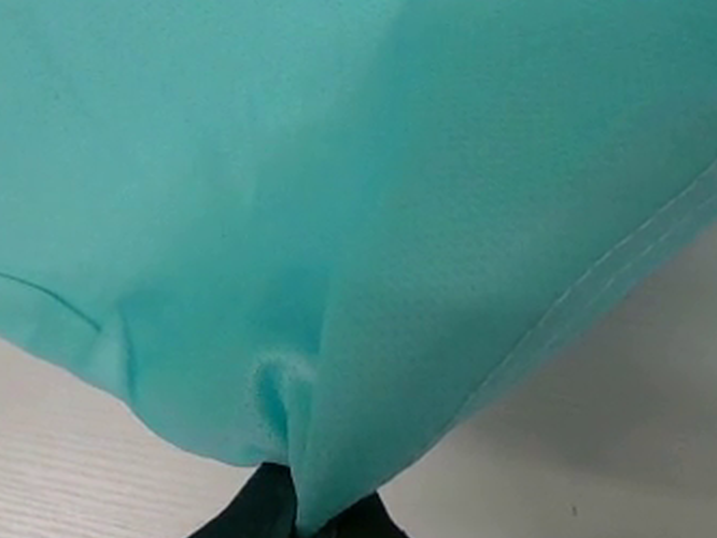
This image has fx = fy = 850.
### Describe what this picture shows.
A teal cloth with a stitched hem fills most of the view, gathered at the bottom by dark gripper fingers above a pale surface.

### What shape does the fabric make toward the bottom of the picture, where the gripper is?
A tapering, folded point

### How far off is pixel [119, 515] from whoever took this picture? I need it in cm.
about 26.4 centimetres

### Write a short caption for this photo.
Gripper holding a teal cloth

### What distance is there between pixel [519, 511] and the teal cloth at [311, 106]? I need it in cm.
about 11.5 centimetres

